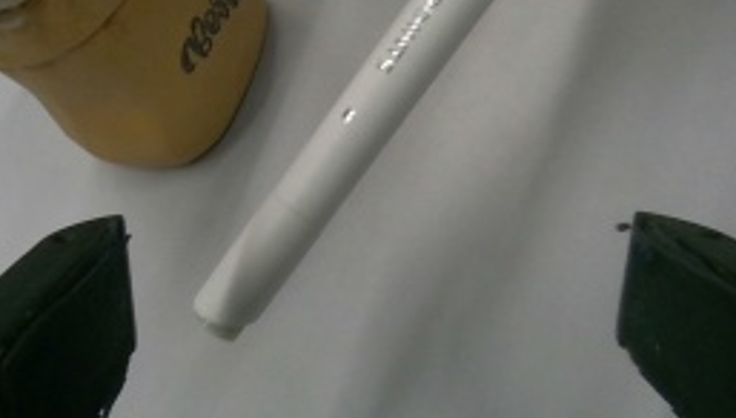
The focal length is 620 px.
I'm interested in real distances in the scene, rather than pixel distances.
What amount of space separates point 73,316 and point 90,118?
12.0 centimetres

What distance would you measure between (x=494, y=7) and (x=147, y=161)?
0.117m

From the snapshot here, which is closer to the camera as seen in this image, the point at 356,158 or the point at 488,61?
the point at 356,158

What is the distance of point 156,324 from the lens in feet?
0.615

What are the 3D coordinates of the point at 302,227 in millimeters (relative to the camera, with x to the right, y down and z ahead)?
(-12, 3, 113)

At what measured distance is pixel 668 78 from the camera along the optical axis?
163 mm

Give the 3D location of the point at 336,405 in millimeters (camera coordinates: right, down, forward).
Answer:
(-8, 50, 159)

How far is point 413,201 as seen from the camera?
17.4 cm

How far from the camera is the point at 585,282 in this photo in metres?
0.151

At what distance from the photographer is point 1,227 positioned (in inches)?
8.99

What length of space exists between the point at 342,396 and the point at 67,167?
0.143m

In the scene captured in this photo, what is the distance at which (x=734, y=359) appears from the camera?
0.245ft

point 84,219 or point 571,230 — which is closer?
point 571,230

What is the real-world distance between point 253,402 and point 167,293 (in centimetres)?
4.7

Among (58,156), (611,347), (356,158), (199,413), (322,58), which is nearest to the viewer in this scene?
(356,158)

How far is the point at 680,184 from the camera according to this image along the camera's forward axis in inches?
5.99

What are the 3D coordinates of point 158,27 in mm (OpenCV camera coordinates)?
(-57, -50, 165)

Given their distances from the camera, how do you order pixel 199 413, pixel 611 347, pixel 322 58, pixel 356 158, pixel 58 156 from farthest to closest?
pixel 58 156 > pixel 322 58 > pixel 199 413 > pixel 611 347 > pixel 356 158

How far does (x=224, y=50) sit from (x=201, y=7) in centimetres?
1.6

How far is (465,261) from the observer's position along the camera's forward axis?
0.533ft

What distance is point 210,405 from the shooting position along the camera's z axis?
0.562 feet

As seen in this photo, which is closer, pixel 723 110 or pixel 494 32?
pixel 723 110

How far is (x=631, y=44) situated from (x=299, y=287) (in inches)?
4.35
